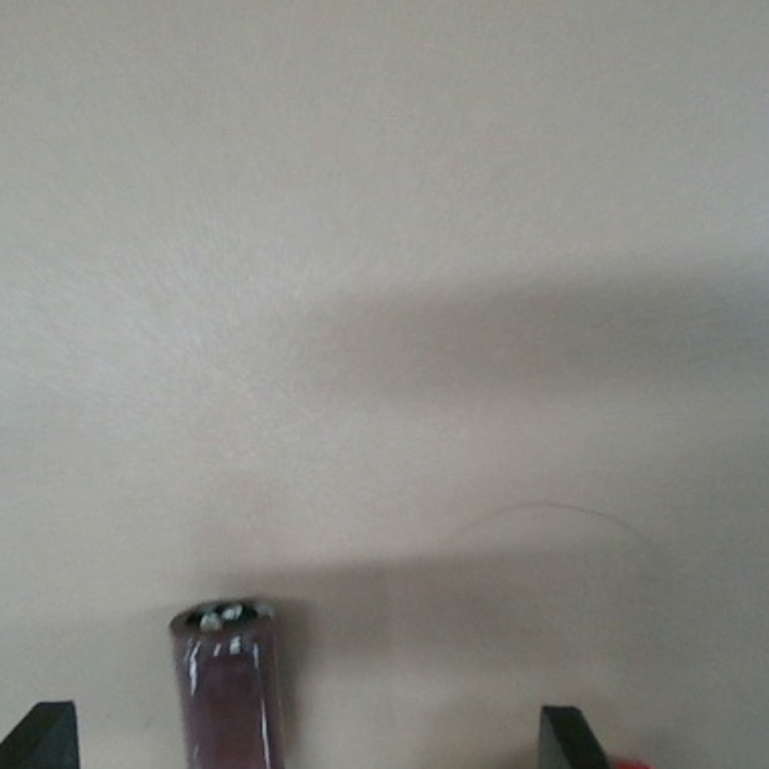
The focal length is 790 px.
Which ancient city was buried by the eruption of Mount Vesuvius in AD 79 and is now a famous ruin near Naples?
The city was Pompeii.
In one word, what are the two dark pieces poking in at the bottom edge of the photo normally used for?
Gripping
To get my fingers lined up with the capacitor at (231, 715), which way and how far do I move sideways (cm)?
left: 2.6 cm
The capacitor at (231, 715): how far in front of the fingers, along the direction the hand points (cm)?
5.5 cm
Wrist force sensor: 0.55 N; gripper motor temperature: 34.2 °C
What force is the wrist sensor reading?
The wrist force sensor is reading 0.55 N.
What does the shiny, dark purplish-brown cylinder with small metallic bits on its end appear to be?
It appears to be a capacitor.
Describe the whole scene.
A mostly bare, pale surface fills the view, with soft shadows across it and a thin, hair-like curved line. Near the bottom left is a shiny, dark purplish-brown cylinder that looks like a capacitor. Two dark gripper tips show at the bottom edge, with a bit of something red beside the right one.
